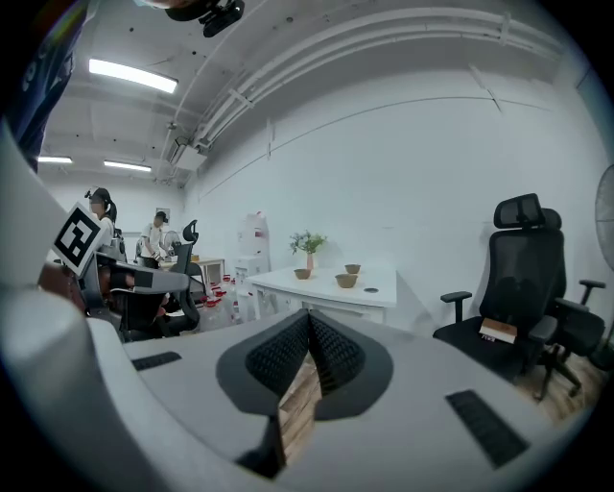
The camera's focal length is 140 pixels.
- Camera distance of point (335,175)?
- 4.1 ft
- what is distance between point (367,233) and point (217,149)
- 12.6 ft
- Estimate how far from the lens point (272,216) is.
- 5.5 ft
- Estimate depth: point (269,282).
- 2.7 ft
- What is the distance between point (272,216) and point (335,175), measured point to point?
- 2.8 ft
